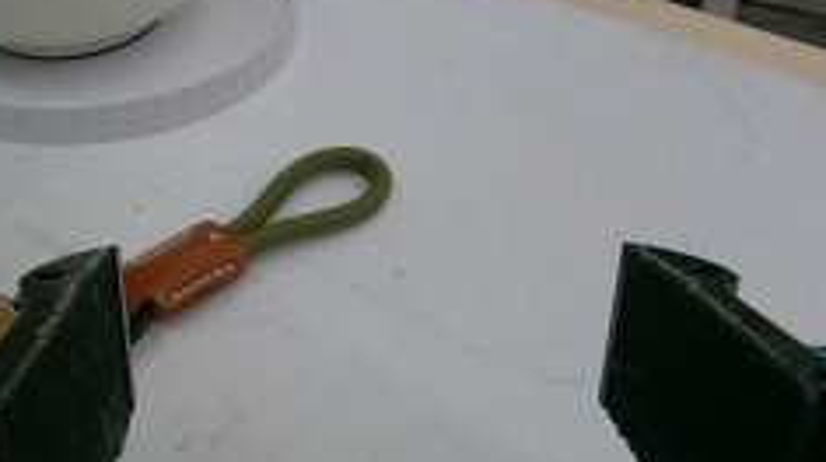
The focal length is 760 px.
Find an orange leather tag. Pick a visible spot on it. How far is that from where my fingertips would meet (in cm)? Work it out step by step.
Where the fingertips would meet: pixel (367, 383), depth ≈ 11.2 cm
Orange leather tag: pixel (201, 257), depth ≈ 21.9 cm
Forward = object depth - fingertip depth = 21.9 - 11.2 = 10.7 cm
Right of the fingertips ≈ -3.9 cm
Down from the fingertips ≈ -3.0 cm
Total distance = √(forward² + right² + down²) = √(10.7² + (-3.9)² + (-3.0)²) = 11.8 cm
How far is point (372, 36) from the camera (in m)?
0.32
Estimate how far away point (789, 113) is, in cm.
28.7
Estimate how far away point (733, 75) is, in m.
0.30
